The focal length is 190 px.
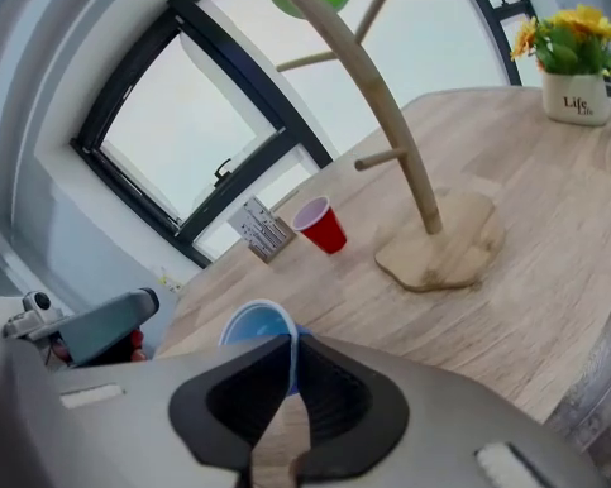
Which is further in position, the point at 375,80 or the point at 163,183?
the point at 163,183

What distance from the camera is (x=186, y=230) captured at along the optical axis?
3.288ft

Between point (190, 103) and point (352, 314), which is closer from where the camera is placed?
point (352, 314)

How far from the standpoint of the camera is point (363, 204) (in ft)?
1.18

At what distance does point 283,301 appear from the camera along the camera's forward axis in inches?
12.62

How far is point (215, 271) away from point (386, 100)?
71.7 cm

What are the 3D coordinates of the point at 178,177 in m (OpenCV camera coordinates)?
(-0.699, -0.369, 0.904)

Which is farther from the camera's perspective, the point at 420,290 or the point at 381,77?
the point at 420,290

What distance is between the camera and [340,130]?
915mm

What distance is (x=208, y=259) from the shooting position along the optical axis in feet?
3.73

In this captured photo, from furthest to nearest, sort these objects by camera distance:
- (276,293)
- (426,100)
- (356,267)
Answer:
1. (426,100)
2. (276,293)
3. (356,267)

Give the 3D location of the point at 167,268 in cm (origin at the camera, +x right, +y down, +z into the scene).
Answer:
(-71.7, 13.2, 85.7)

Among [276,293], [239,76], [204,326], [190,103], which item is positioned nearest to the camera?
[276,293]

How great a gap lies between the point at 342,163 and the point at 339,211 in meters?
0.27

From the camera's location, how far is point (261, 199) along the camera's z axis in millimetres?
1013

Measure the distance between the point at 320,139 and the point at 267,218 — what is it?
25.67 inches

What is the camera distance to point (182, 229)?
0.99 meters

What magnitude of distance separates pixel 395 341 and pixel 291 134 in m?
0.91

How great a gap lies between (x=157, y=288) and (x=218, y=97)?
0.97m

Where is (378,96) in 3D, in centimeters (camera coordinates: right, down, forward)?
(5.9, -11.5, 12.4)

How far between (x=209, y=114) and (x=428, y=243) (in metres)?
1.05

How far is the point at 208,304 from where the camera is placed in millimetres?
522

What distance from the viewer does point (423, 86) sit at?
81.4 cm
